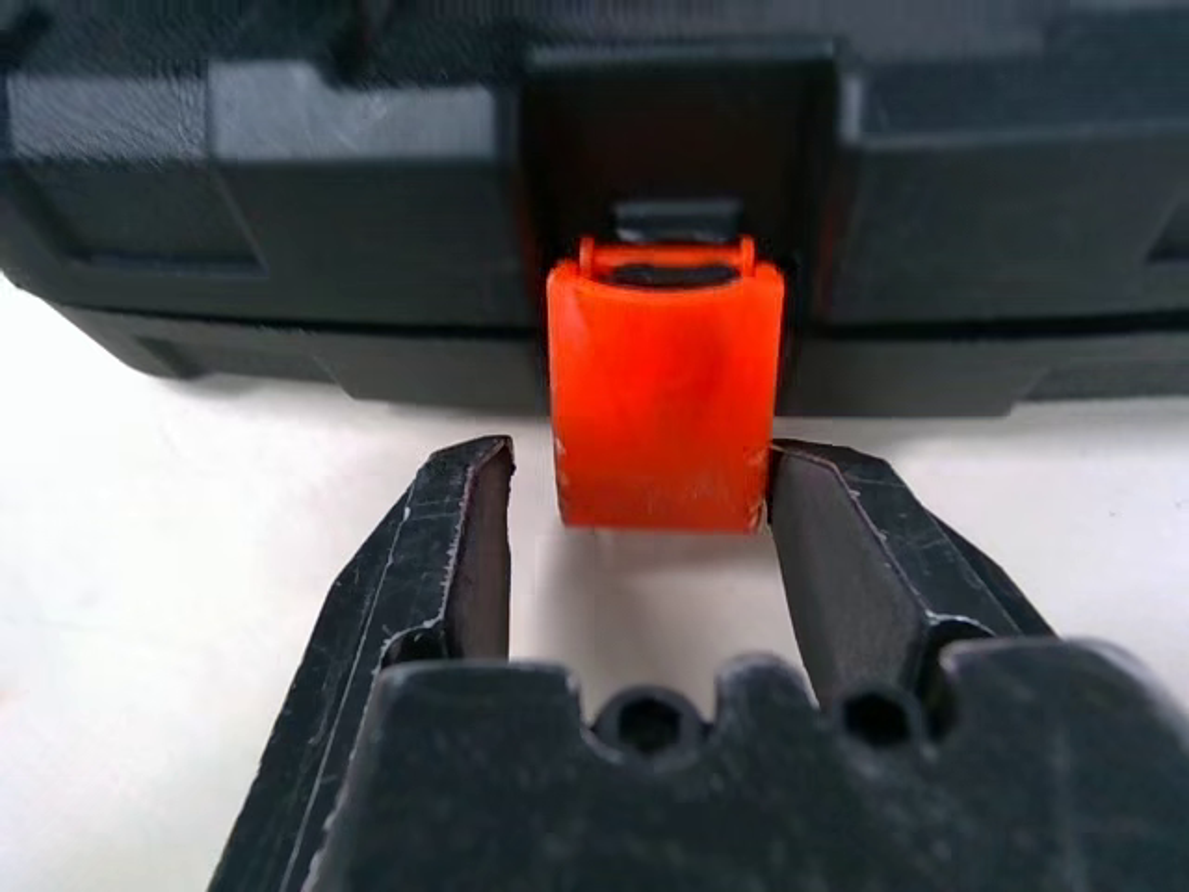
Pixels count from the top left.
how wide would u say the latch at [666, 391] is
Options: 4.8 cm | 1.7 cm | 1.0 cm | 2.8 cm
2.8 cm
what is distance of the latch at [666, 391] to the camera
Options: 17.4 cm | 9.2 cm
9.2 cm
